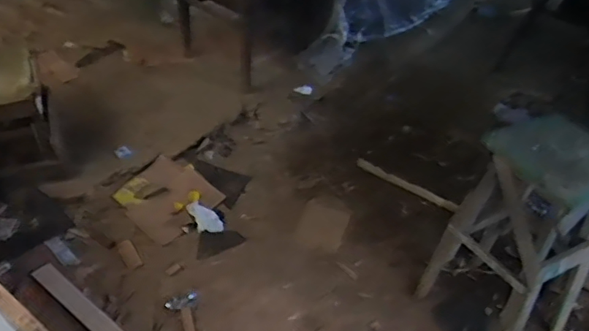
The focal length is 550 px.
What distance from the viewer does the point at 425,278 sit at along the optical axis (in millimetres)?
1626

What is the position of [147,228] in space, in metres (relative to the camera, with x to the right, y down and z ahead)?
(-0.536, 0.230, 2.029)

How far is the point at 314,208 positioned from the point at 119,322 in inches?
31.43

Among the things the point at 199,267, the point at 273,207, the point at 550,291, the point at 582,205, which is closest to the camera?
the point at 582,205

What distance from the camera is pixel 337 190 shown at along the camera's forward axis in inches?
86.11

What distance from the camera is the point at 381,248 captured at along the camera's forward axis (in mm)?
1939

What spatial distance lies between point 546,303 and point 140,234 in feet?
4.634

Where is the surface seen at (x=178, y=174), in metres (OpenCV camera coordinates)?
(-0.444, 0.035, 2.142)

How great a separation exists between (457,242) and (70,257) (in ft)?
4.210

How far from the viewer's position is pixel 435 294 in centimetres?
181.1

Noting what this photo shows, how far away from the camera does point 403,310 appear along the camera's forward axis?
1.834 m

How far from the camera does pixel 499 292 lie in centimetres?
176.9

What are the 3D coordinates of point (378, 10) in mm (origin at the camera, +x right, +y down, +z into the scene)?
(410, -755, 2691)

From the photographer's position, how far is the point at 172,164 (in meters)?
2.166

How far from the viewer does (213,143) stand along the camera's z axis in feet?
7.665

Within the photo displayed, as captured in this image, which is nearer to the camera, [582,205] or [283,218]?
[582,205]

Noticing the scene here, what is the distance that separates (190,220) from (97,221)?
33.3 cm

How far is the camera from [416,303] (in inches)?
73.28

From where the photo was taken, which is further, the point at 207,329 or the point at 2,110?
the point at 2,110

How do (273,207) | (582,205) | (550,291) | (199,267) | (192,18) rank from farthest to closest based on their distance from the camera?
1. (192,18)
2. (273,207)
3. (199,267)
4. (550,291)
5. (582,205)

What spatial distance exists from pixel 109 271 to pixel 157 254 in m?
0.163

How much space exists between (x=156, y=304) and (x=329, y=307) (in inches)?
22.36

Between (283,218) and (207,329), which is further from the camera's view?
(283,218)
